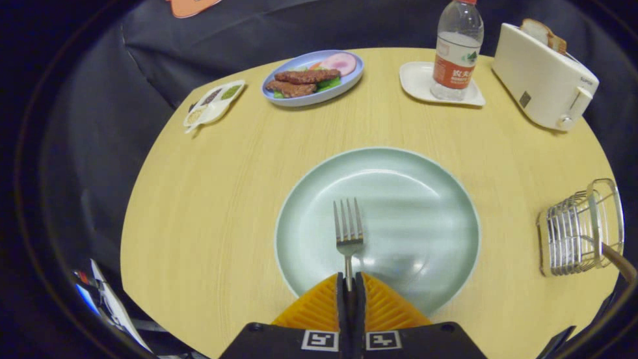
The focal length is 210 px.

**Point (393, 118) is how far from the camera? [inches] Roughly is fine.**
11 inches.

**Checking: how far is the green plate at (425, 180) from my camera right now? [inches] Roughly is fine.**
8 inches.

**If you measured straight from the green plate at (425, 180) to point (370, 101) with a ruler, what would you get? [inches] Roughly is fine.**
7 inches.

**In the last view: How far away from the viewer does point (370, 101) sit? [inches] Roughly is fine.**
12 inches.

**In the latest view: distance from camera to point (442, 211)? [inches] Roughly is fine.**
8 inches.

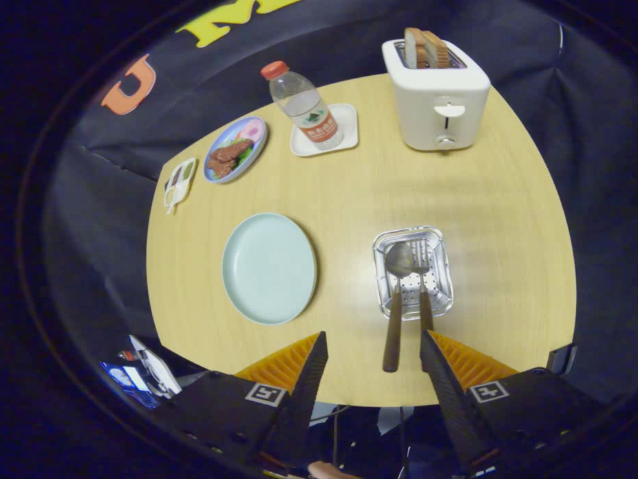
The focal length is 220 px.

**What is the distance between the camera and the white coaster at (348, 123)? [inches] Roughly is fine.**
15 inches.

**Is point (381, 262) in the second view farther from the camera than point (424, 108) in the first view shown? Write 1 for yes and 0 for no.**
0

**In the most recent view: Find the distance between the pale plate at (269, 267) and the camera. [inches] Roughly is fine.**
15 inches.

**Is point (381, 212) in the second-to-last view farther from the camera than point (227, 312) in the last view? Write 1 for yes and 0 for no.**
0

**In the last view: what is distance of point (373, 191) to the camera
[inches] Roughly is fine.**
13 inches.

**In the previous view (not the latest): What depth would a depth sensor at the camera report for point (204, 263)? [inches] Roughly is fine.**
10 inches.

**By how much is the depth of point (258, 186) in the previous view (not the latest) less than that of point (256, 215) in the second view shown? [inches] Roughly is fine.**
4 inches.

